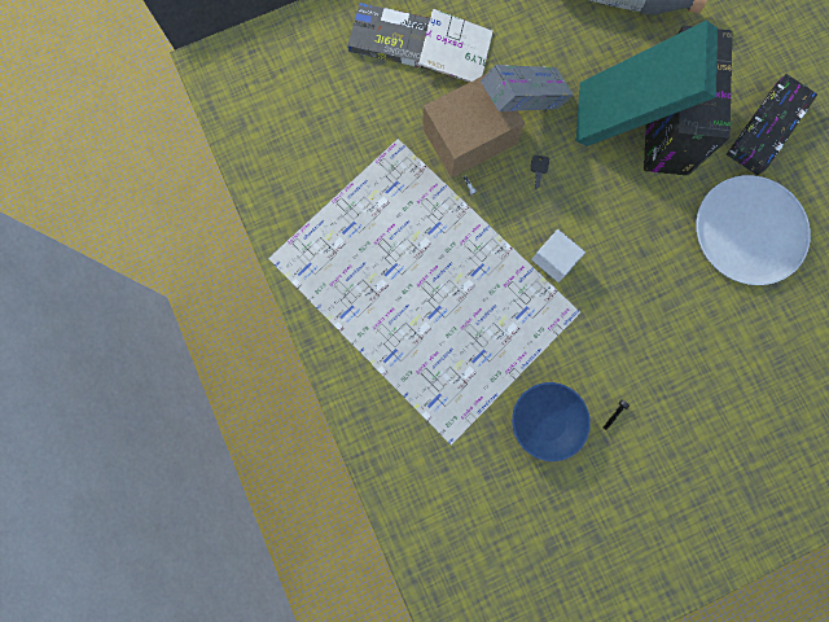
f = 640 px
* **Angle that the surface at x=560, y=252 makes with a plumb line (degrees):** 90
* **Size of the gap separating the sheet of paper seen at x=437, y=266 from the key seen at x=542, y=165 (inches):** 2.8
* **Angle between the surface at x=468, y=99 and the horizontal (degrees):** 0
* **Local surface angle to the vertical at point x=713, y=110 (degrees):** 90
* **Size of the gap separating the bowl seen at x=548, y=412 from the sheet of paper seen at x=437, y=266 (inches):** 0.9
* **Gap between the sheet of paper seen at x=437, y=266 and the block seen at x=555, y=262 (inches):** 0.2
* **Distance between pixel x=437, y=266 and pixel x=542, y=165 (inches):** 6.9
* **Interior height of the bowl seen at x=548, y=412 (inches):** 0.9
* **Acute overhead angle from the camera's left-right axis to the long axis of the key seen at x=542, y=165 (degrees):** 80
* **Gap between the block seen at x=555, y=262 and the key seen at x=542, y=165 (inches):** 2.4
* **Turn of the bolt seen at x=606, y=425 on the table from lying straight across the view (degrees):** 49
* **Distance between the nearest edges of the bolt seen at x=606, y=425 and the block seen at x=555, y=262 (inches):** 5.8
